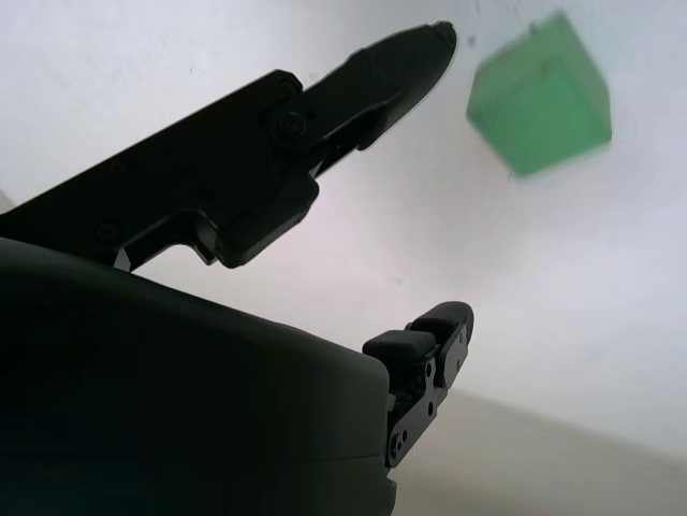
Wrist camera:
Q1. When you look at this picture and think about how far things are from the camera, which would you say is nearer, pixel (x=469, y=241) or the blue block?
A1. I can't answer that: there isn't a blue block in the photo.

Q2. Please tell me the depth of pixel (x=377, y=263) as seen from the camera. No need to be exact.
A2. 435 mm.

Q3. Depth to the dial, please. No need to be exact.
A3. There isn't a dial in this view.

Q4. Give me the range from the camera to pixel (x=500, y=276). No need to be exact.
A4. 382 mm or so.

Q5. Work out how far the green block is from the camera's viewpoint. No need to be exact.
A5. About 188 mm.

